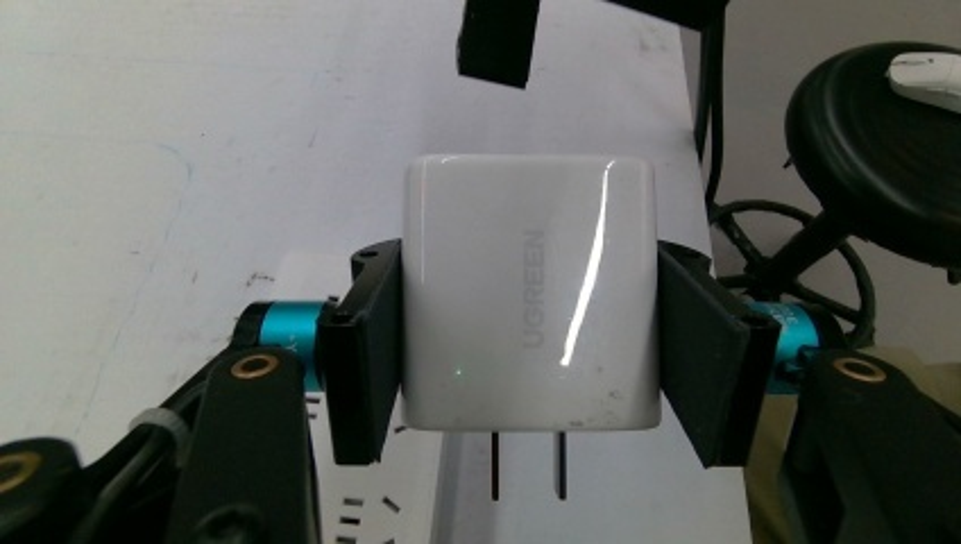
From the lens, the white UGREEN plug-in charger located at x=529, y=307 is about 8.4 centimetres away.
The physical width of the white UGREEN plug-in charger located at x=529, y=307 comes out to 4.5 centimetres.
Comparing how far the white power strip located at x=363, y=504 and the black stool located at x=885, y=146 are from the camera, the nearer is the white power strip.
